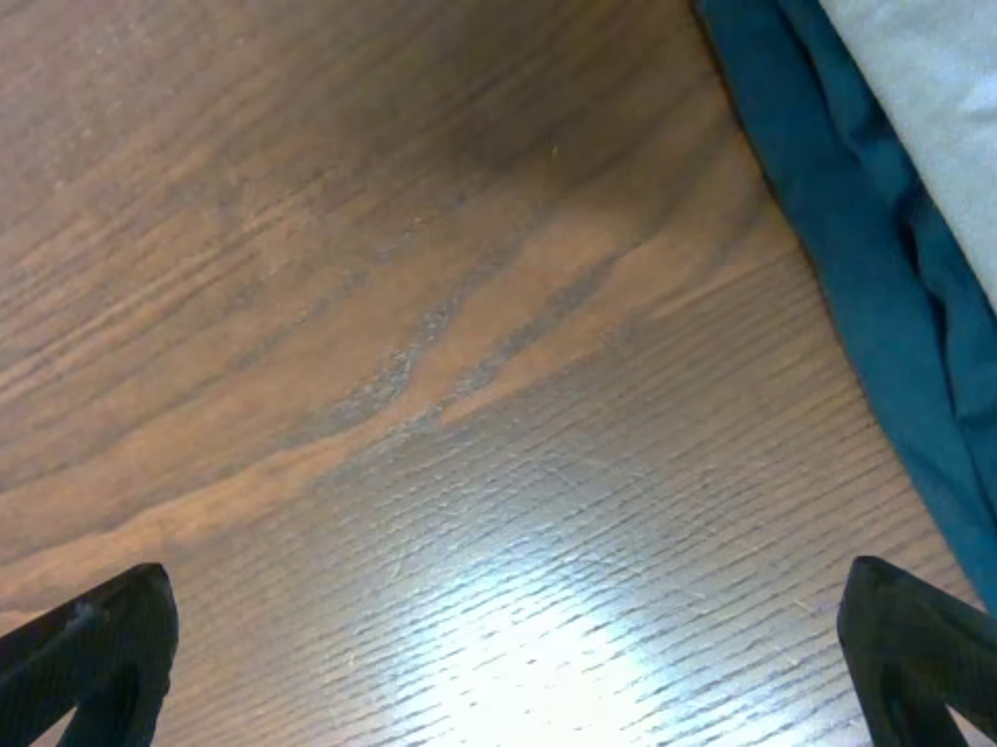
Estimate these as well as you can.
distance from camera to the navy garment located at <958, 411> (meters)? Roughly 0.192 meters from the viewpoint.
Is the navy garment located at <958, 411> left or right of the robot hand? I'm going with right.
